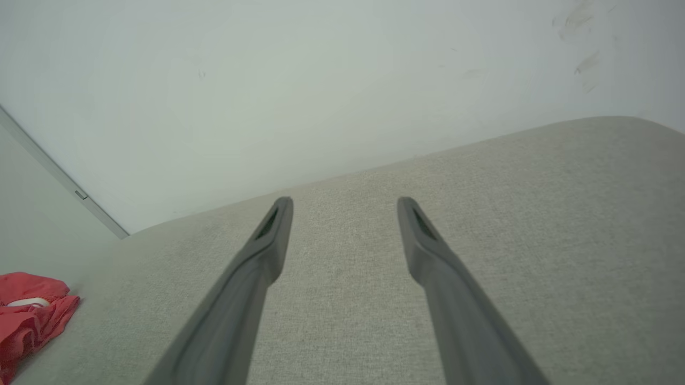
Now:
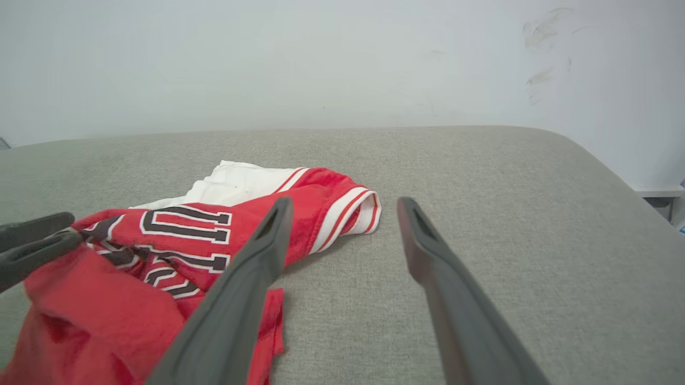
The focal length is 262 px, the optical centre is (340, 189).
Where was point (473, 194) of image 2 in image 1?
[540, 200]
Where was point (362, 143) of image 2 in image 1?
[415, 173]
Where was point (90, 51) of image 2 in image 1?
[180, 147]
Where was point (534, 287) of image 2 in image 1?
[628, 285]
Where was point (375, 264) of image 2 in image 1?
hidden
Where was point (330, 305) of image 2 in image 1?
[416, 330]
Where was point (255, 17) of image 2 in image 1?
[301, 88]
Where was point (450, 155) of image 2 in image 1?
[507, 166]
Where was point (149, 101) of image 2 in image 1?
[228, 176]
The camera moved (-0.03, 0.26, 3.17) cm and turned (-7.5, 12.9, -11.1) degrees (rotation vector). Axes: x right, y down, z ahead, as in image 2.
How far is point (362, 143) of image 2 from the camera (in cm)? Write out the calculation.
Same point in image 1: (415, 173)
Lens distortion: small
Without the rotation = (415, 173) rotated by (7.5, -12.9, 11.1) degrees = (360, 148)
Shift in y = 148 - 143 = 5 px, too small to triangulate
Depth by eye ≈ 37.0 cm
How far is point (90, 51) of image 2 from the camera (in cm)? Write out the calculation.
Same point in image 1: (180, 147)
Lens distortion: too large to triangulate
Depth by eye ≈ 51.9 cm
